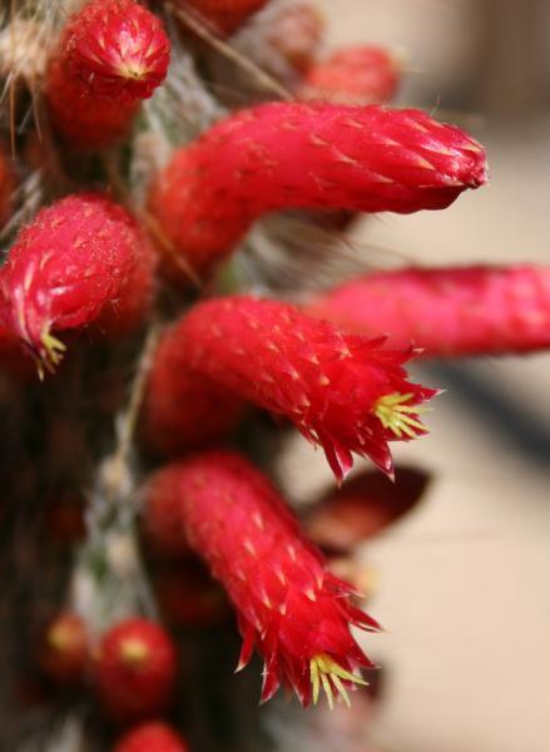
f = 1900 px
### Estimate the distance between the camera and the red flower tube at (308, 169).
21.2 cm

### What's the z-distance of the surface at (252, 379) from the camera?
20.8 cm

### How far away does the surface at (269, 258) sit from the point where this was shot?
26.1 cm

### Tell me the distance from the camera to the surface at (75, 252).
19.9 cm

### How far is the surface at (103, 84) from where the picture was taken?
20.3 cm

